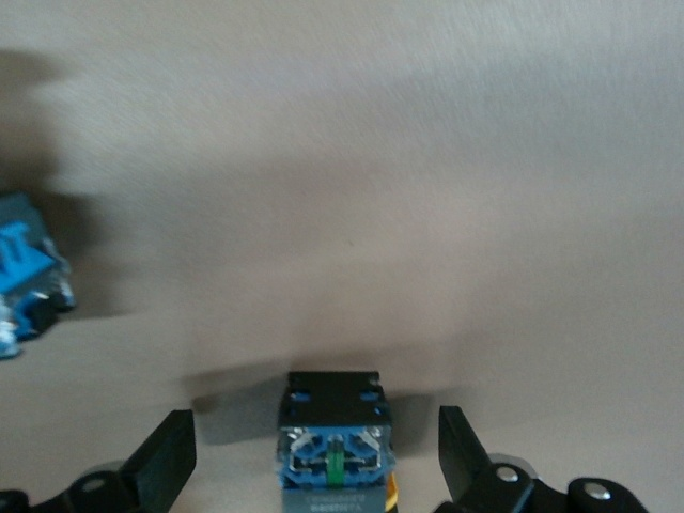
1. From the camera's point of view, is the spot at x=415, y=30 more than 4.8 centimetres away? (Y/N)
Y
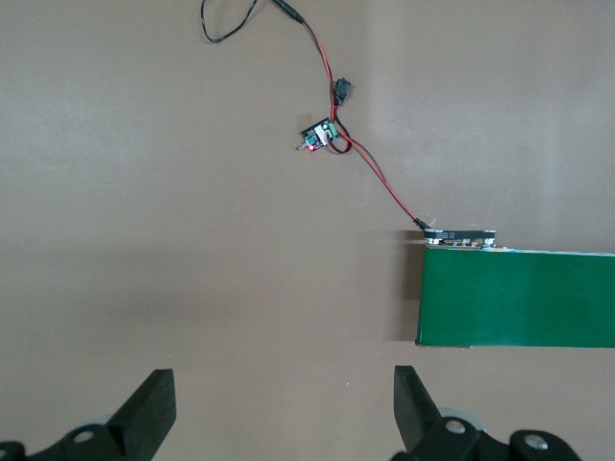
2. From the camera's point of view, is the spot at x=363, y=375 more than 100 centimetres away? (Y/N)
N
